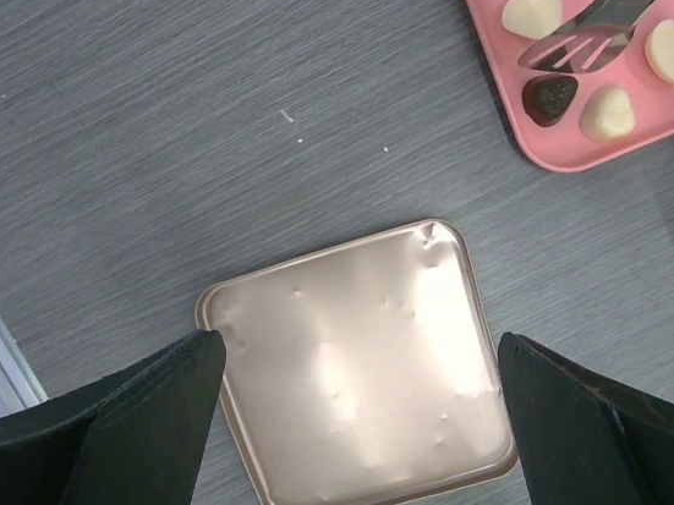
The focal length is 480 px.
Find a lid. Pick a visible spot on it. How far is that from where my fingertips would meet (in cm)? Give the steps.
Where the fingertips would meet: pixel (359, 341), depth: about 14.9 cm
Lid: pixel (362, 401), depth: about 33.3 cm
Ahead = object depth - fingertip depth = 33.3 - 14.9 = 18.4 cm
Right of the fingertips: about -0.2 cm
Down from the fingertips: about 6.4 cm
Total distance = sqrt(ahead^2 + right^2 + down^2) = sqrt(18.4^2 + (-0.2)^2 + 6.4^2) = 19.5 cm
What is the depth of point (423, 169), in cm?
31.1
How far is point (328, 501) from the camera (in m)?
0.345
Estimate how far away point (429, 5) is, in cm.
29.6
